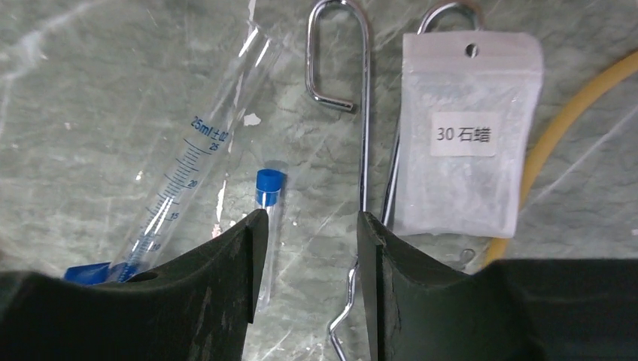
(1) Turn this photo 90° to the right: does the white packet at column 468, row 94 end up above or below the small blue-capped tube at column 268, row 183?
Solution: below
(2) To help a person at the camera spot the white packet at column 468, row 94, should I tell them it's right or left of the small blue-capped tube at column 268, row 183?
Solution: right
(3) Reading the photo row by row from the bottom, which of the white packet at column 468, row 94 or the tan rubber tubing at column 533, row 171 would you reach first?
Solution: the tan rubber tubing
